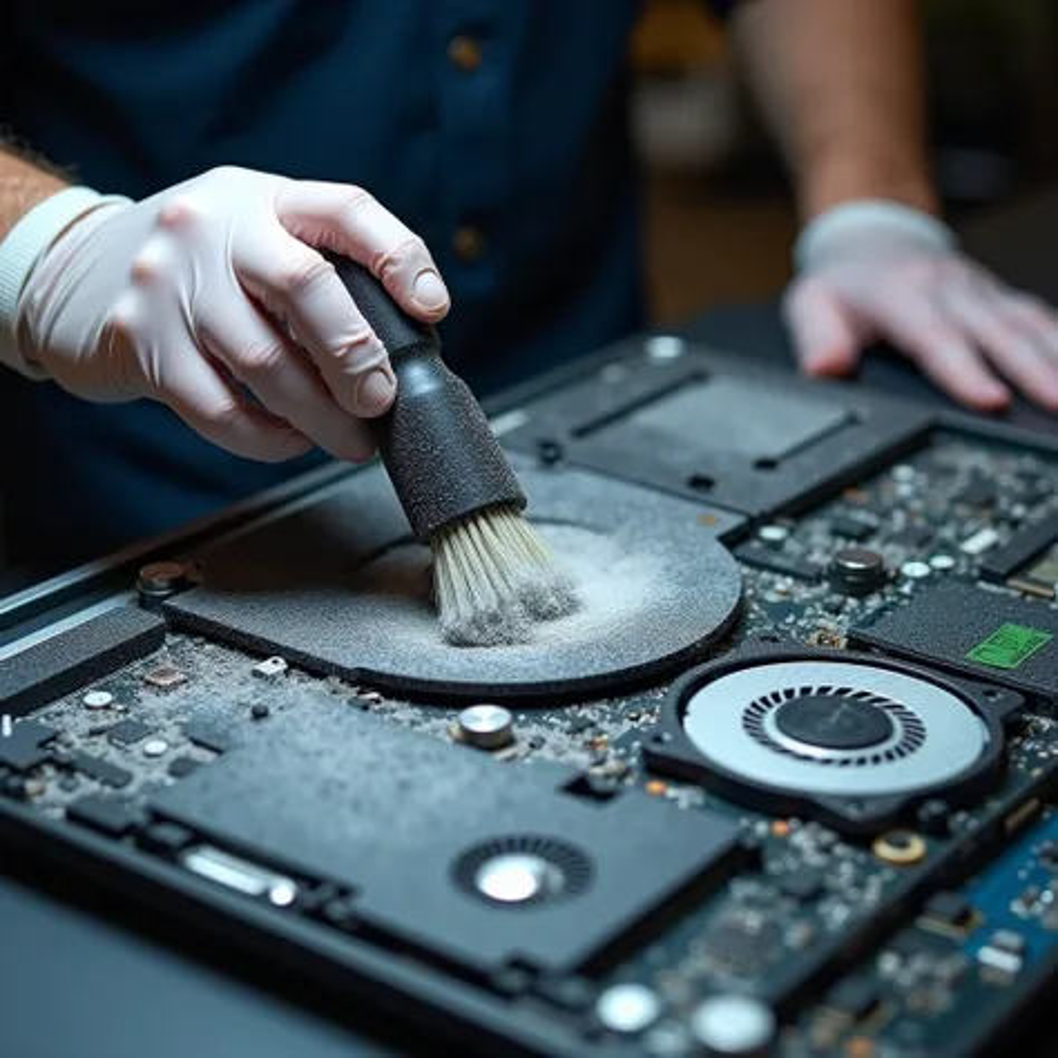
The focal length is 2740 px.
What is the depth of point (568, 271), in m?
1.215
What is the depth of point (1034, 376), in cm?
108.3
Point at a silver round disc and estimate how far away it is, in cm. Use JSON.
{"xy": [824, 768], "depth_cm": 75.1}
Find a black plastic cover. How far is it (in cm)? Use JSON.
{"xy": [451, 822], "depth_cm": 72.0}
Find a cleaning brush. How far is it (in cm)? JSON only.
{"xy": [456, 485], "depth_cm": 83.6}
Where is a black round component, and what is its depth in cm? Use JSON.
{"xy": [831, 742], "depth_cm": 76.0}
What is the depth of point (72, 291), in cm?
89.9
